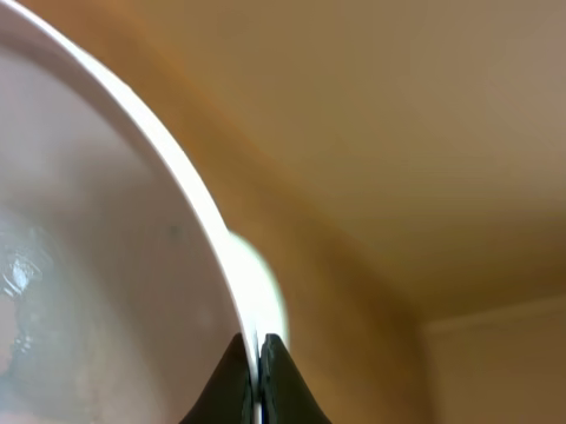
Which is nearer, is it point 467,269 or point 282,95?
point 282,95

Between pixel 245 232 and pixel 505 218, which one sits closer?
pixel 245 232

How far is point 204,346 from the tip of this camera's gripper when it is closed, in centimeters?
1.4

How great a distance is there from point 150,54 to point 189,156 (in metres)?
0.14

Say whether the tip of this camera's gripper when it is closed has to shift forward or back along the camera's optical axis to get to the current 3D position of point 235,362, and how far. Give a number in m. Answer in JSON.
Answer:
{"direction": "back", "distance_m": 0.020}

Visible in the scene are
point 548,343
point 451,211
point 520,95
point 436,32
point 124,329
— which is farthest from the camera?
point 548,343

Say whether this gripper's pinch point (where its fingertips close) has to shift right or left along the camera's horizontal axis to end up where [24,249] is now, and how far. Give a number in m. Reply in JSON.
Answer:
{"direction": "left", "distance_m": 0.068}

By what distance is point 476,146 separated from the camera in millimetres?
563

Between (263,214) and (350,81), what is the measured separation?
214mm

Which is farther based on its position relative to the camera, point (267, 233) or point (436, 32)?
point (267, 233)

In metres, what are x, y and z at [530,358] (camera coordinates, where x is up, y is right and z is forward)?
(-0.283, 0.474, 0.767)

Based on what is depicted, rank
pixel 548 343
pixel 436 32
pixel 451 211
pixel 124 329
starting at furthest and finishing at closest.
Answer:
pixel 548 343
pixel 451 211
pixel 436 32
pixel 124 329

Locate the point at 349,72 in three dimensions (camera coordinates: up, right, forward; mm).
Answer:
(180, 85, 497)

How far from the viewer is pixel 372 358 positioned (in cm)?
66.9

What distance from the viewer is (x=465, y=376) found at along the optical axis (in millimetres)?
813

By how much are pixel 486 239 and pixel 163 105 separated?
590mm

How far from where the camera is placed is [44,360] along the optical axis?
0.11 m

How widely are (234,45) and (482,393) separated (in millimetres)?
792

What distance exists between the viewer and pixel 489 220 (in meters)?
0.67

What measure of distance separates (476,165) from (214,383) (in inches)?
23.95

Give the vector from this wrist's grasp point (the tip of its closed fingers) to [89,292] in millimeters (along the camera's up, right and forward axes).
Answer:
(11, -48, 10)

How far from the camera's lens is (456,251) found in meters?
0.73

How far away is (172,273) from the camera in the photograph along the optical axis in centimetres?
9.6

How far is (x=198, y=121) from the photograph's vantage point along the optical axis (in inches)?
19.86

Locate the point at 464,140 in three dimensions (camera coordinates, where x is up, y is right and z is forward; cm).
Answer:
(10.1, 25.5, 55.8)

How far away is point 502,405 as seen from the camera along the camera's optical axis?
756 mm

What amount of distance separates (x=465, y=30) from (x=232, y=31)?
27.2cm
